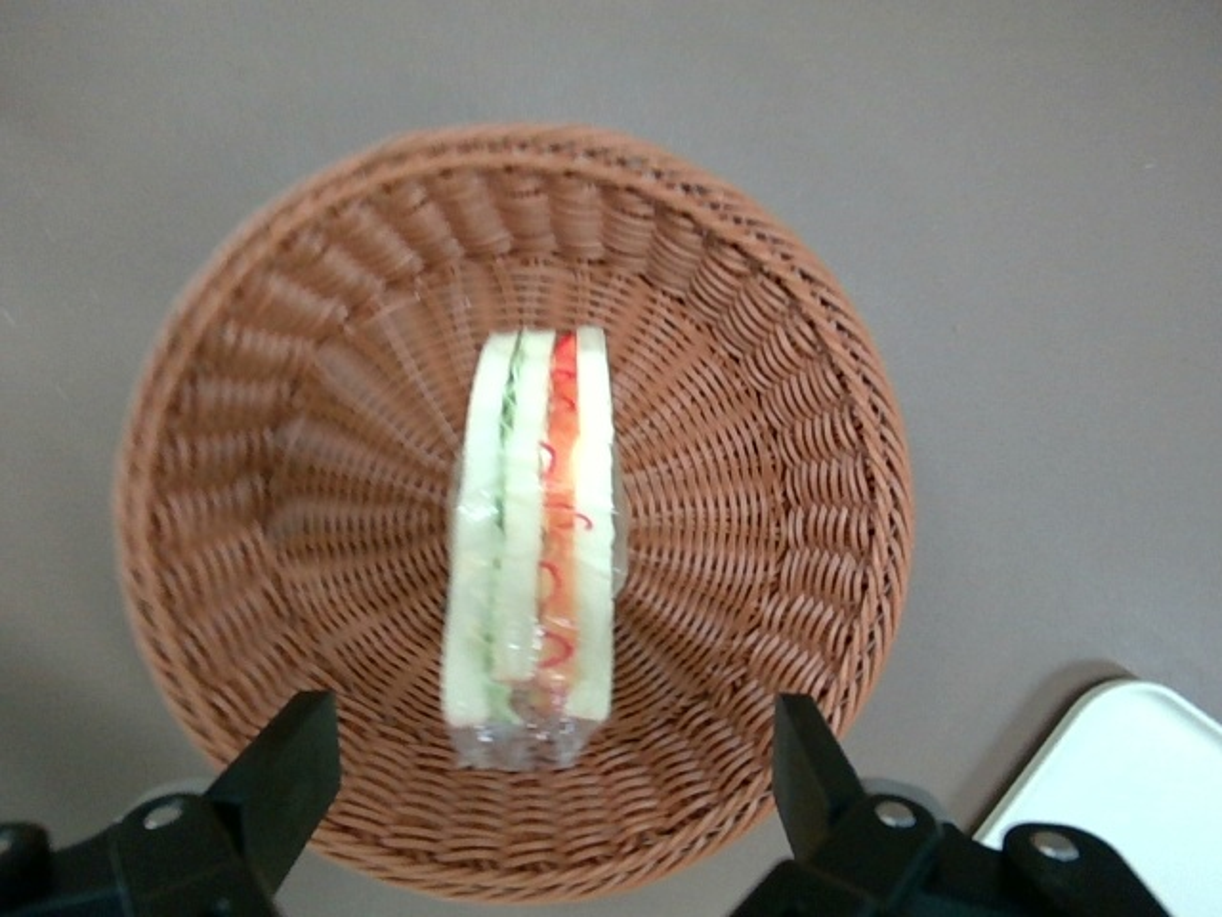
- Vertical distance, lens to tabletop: 0.325 m.
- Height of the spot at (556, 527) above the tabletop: 0.096 m.
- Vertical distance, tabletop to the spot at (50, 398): 0.000 m.
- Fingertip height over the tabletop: 0.167 m.
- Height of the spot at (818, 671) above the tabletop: 0.047 m.
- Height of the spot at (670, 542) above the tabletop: 0.016 m.
